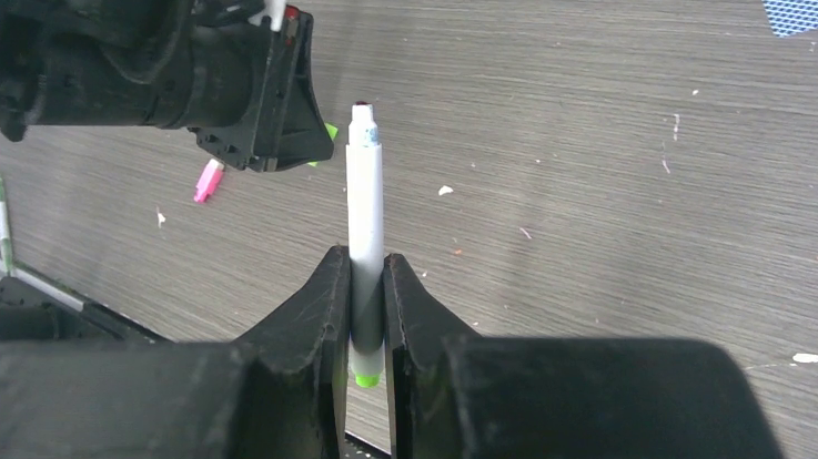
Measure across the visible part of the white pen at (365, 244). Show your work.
Real size ≈ 7.6 cm
Endpoints: (363, 102), (368, 386)
Size in the image = √((368 − 363)² + (386 − 102)²) = 284 px
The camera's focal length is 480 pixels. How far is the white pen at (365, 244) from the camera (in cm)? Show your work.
Distance = focal length × real size / size in the image = 480 × 7.6 / 284 = 12.8 cm
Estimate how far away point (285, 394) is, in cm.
4.6
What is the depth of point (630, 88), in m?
0.32
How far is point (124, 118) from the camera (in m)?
0.23
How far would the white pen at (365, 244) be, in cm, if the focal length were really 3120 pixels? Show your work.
Distance = focal length × real size / size in the image = 3120 × 7.6 / 284 = 83.5 cm
